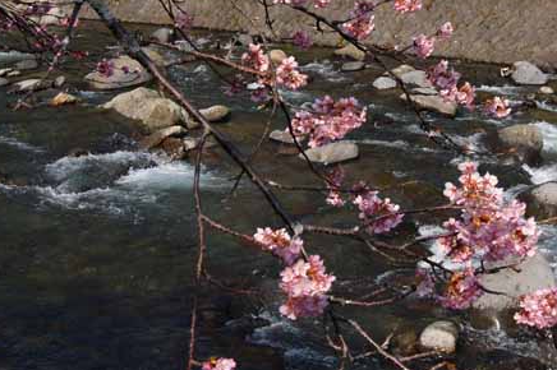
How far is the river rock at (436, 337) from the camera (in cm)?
610.9
